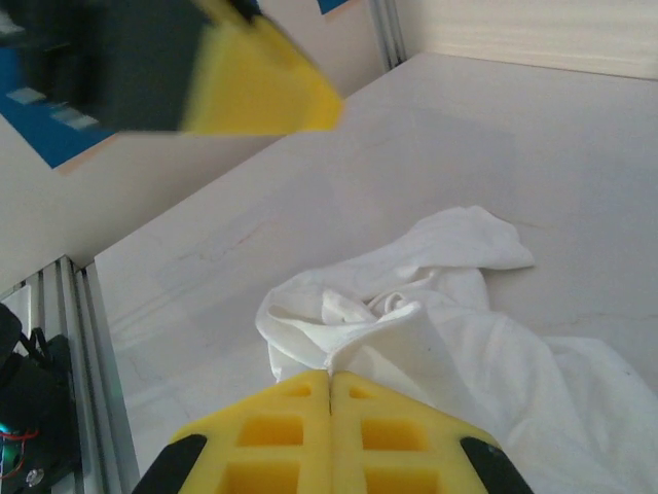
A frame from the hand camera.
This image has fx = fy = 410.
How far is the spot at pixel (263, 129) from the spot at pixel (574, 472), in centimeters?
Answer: That's roughly 22.4 cm.
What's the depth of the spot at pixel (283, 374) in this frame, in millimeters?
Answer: The camera is 355 mm from the spot at pixel (283, 374).
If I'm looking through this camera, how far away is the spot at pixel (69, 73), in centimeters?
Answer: The depth is 13.6 cm.
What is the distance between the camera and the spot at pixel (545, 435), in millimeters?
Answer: It's about 214 mm away.
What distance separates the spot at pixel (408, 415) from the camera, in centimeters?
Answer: Around 7.2 cm.
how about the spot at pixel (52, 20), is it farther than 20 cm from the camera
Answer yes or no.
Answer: no
